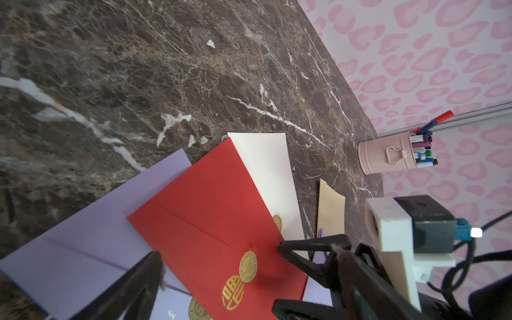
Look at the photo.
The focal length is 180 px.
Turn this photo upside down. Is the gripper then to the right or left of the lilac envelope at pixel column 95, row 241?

left

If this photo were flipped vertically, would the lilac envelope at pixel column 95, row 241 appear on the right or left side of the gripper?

left

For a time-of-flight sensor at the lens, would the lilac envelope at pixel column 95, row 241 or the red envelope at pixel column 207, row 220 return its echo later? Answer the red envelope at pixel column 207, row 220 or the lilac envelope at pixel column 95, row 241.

the red envelope

